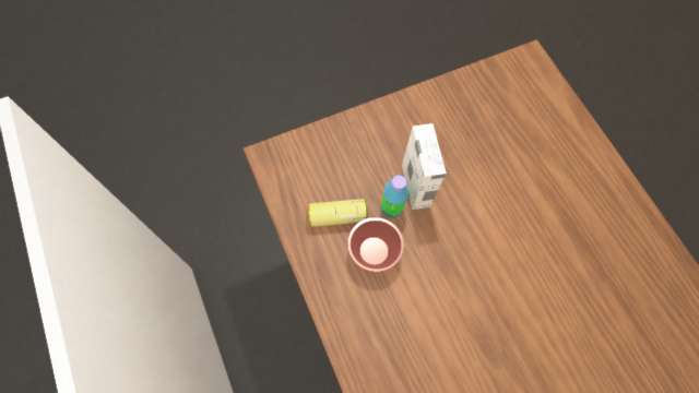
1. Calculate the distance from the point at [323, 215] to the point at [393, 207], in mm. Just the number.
157
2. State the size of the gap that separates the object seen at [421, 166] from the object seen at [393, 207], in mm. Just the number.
18
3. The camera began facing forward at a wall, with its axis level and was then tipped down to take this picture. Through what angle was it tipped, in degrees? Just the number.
68
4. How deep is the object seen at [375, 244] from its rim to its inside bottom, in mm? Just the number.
54
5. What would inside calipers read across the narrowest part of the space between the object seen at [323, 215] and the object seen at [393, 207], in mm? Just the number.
37
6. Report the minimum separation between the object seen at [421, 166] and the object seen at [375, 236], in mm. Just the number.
77
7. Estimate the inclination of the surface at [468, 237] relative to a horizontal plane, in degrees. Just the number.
0
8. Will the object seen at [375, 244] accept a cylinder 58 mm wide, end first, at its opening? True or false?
True
